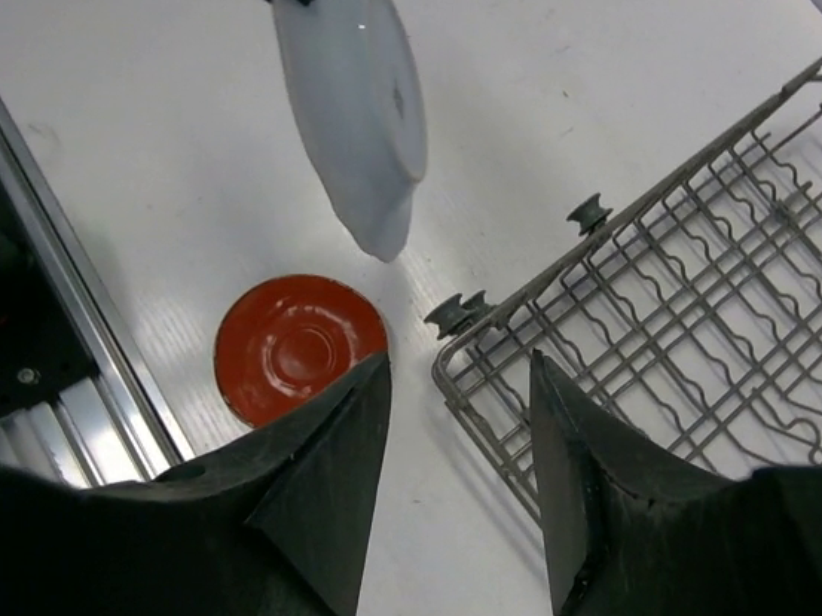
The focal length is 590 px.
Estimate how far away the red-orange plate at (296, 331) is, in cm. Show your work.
Physical size ≈ 11.2 cm
Edge pixels: (218, 384), (357, 295)
Size in the image = √((357 - 218)² + (384 - 295)²) = 165 px
Distance from the camera = focal length × physical size / size in the image = 590 × 11.2 / 165 = 40.0 cm
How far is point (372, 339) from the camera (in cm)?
42.2
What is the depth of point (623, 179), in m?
0.503
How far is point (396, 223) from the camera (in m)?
0.254
